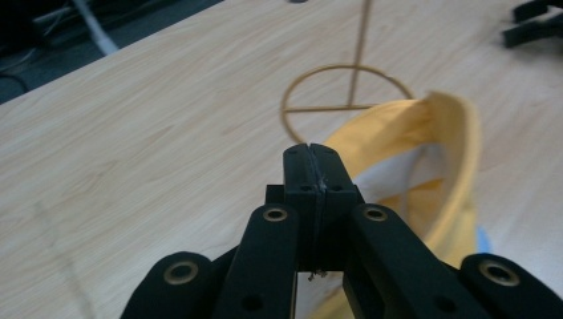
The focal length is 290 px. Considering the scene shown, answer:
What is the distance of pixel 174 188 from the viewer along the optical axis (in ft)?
0.963

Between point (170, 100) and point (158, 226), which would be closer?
point (158, 226)

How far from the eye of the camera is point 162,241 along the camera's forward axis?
10.32 inches

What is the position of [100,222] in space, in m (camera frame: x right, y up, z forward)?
(-0.174, -0.060, 0.274)

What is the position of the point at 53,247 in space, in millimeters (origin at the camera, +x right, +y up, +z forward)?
(-209, -81, 262)

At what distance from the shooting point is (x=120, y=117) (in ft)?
1.156

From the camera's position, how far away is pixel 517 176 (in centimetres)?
28.5

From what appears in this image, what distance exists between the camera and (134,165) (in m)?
0.311

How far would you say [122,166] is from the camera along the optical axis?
0.311m

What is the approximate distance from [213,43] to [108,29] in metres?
1.485

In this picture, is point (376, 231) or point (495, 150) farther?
point (495, 150)

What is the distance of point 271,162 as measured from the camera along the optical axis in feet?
1.006

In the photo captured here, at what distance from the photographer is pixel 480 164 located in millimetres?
295

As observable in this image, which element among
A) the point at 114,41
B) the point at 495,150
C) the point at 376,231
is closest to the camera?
the point at 376,231

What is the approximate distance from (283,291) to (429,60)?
1.394 ft

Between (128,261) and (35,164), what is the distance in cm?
17.4

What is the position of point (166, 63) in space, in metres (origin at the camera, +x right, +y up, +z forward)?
(-0.164, 0.138, 0.411)

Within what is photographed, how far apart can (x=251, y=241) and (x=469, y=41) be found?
481mm

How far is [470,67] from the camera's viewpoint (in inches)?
14.96

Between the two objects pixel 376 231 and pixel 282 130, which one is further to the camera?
pixel 282 130

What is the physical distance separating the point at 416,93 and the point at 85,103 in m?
0.420

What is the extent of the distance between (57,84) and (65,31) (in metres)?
1.561

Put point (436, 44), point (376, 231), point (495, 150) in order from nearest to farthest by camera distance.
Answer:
point (376, 231) < point (495, 150) < point (436, 44)
